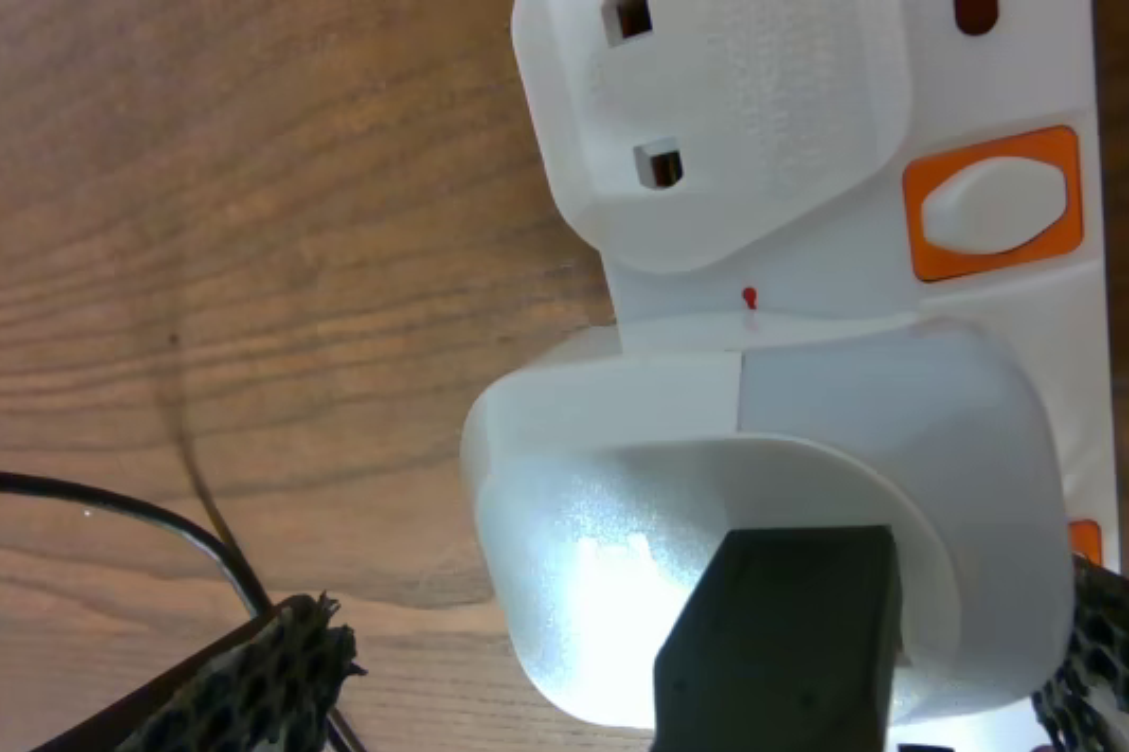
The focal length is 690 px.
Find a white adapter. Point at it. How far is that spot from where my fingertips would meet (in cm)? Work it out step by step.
Where the fingertips would meet: pixel (648, 630), depth ≈ 9.5 cm
White adapter: pixel (822, 157), depth ≈ 8.2 cm
Forward = object depth − fingertip depth = 8.2 − 9.5 = -1.3 cm
Right of the fingertips ≈ 2.1 cm
Down from the fingertips ≈ -6.1 cm
Straight-line distance = √(forward² + right² + down²) = √((-1.3)² + 2.1² + (-6.1)²) = 6.6 cm
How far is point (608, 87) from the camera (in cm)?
8.8
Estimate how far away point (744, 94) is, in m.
0.082
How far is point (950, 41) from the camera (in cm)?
7.7
